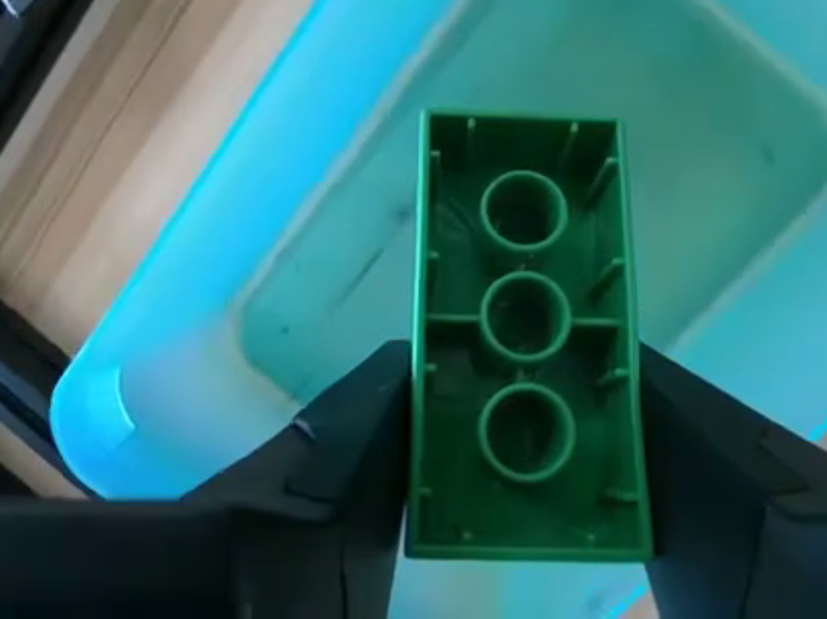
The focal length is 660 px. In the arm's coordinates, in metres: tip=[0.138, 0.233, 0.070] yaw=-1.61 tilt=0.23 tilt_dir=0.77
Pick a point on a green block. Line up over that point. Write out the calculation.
Green block: at (528, 490)
Spot straight below the gripper: (516, 375)
Offset right in the image ~ 0.003 m
Offset up in the image ~ -0.010 m
Image right, in the arm's axes = (cos(yaw), sin(yaw)) = (cos(-1.61), sin(-1.61)) = (-0.039, -0.999)
Image up, in the arm's axes = (-sin(yaw), cos(yaw)) = (0.999, -0.039)
Move = offset right * image right + offset up * image up = 0.003 * (-0.039, -0.999) + (-0.010) * (0.999, -0.039) = (-0.010, -0.003) m
Target = tip + move = (0.138, 0.233) + (-0.010, -0.003) = (0.128, 0.230) m
Distance to move = sqrt((-0.010)**2 + (-0.003)**2) = 0.010 m
Lined up before the move (within 0.02 m)? 0.010 < 0.02, so yes
